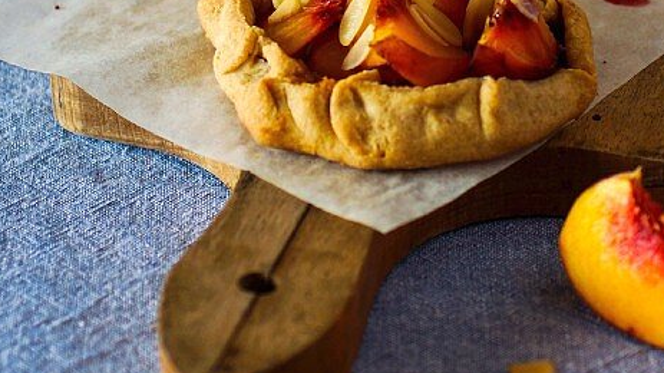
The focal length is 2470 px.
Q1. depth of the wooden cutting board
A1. 0.656 metres

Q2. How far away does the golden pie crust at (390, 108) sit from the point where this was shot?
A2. 0.689 metres

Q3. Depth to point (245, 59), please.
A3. 0.717 metres

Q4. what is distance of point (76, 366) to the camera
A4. 0.658 metres

